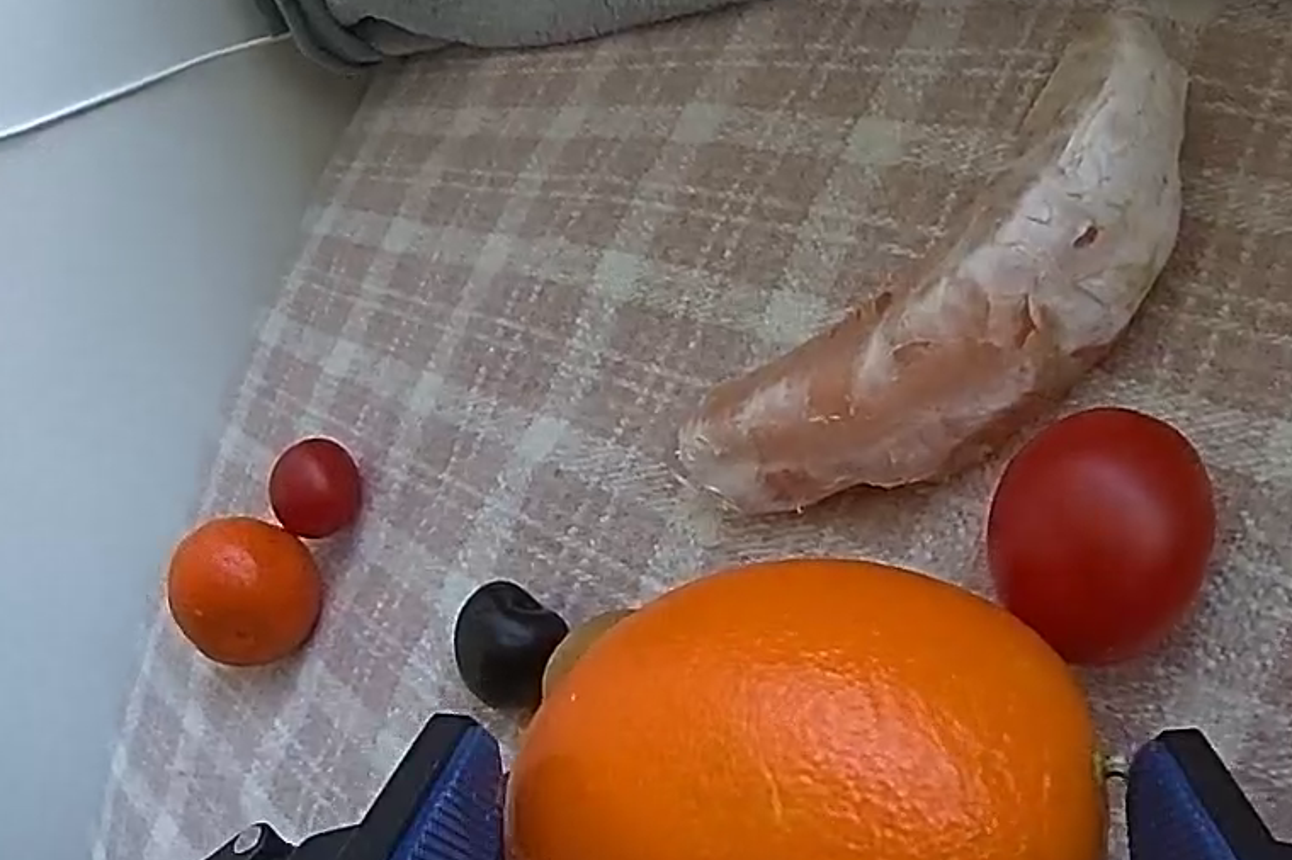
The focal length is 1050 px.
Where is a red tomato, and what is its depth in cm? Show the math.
Location: (1102, 509)
Edge pixels: (1016, 453), (1190, 605)
Size in the image = sqrt((1190 - 1016)**2 + (605 - 453)**2) = 231 px
Physical size ~ 3.0 cm
Distance = focal length * physical size / size in the image = 1050 * 3.0 / 231 = 13.6 cm
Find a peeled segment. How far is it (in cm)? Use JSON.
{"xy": [942, 364], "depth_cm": 14.8}
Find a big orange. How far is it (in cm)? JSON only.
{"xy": [810, 808], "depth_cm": 9.6}
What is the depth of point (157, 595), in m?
0.307
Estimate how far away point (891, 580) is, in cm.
11.5
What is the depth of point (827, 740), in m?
0.099
